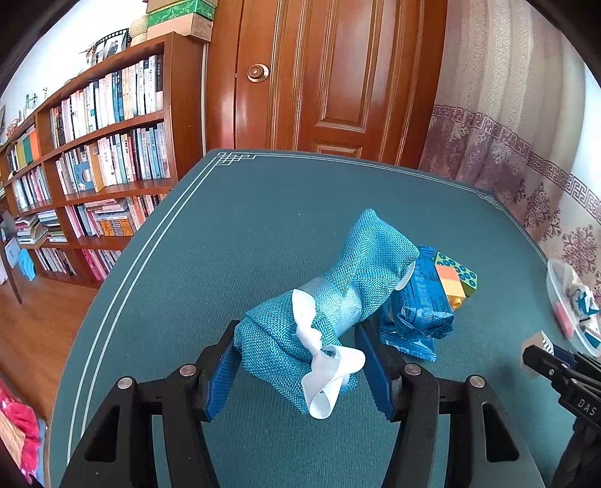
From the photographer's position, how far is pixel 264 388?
0.454 feet

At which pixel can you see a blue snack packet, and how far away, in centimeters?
(417, 304), 14.4 centimeters

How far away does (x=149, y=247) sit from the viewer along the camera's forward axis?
0.22 metres

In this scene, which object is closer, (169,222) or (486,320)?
(486,320)

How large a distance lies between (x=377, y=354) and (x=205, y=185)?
0.35 meters

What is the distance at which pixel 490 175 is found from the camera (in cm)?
45.5

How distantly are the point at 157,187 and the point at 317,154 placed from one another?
0.56m

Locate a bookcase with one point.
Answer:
(113, 158)

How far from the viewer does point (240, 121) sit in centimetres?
70.1

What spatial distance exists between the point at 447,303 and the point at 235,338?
0.486ft

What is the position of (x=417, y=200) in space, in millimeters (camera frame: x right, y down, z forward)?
(203, -111, 360)

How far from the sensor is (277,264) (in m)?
0.22

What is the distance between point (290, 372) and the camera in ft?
0.27

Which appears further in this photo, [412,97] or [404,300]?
[412,97]

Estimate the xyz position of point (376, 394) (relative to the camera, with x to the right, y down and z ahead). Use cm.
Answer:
(2.8, 5.0, 7.5)

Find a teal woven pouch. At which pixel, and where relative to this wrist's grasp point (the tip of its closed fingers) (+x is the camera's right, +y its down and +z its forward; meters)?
(349,270), offset (0.022, -0.031, -0.025)

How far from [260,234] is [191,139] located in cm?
64.8

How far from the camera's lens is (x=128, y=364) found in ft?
0.42

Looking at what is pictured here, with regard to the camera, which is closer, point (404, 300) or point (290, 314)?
point (290, 314)

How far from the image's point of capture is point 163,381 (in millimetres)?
67
